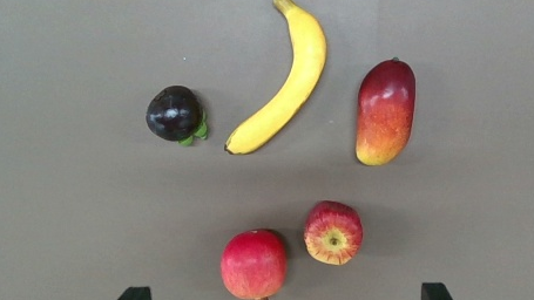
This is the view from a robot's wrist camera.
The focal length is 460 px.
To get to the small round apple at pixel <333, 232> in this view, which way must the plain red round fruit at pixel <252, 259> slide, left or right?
Right.
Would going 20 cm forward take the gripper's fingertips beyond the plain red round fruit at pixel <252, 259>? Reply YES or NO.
NO.
